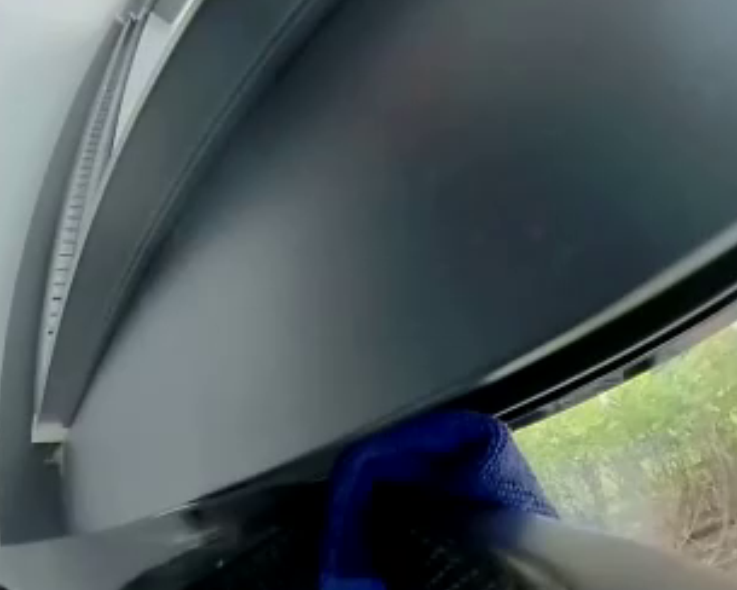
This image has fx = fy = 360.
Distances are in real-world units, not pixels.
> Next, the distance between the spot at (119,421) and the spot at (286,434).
3.8 in.
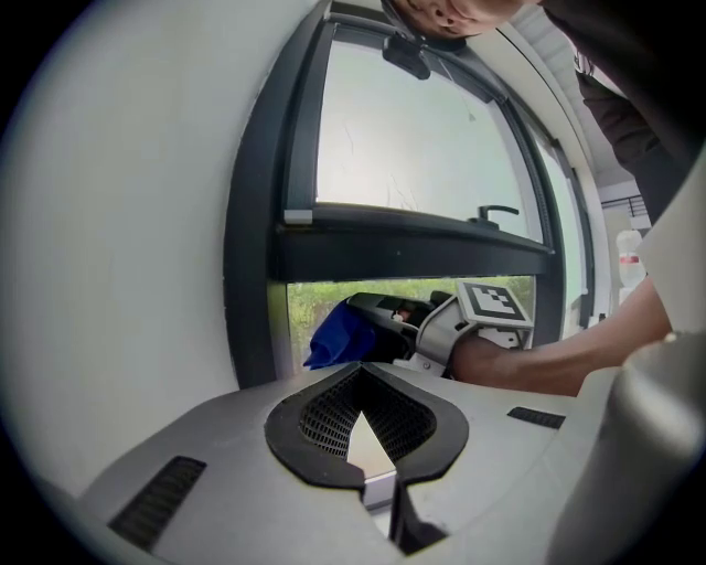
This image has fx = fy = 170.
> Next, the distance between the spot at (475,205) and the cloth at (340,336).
18.6 in.
